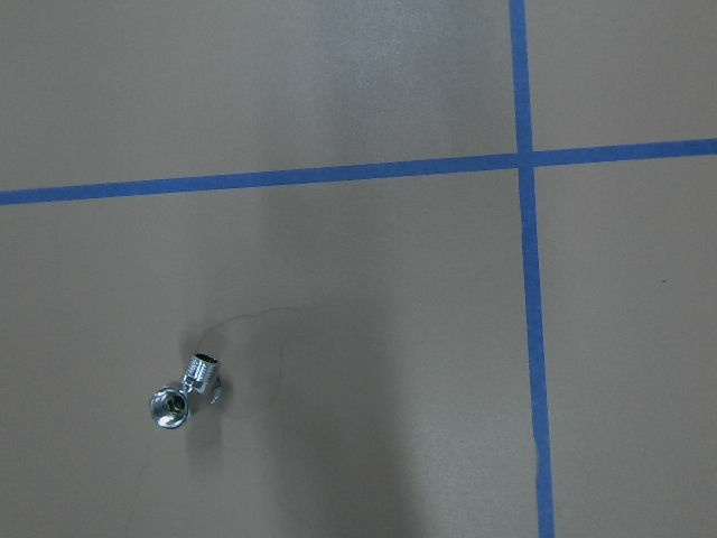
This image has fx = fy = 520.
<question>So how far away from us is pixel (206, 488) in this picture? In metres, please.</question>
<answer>about 0.360 m</answer>
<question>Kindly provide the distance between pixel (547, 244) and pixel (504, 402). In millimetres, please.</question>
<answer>about 108 mm</answer>
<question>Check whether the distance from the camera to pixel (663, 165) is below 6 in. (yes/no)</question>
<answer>no</answer>
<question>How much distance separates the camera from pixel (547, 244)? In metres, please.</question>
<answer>about 0.340 m</answer>
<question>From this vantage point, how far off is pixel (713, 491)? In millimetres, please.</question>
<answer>about 327 mm</answer>
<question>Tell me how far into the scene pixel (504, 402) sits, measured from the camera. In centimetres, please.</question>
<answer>about 34.1 cm</answer>
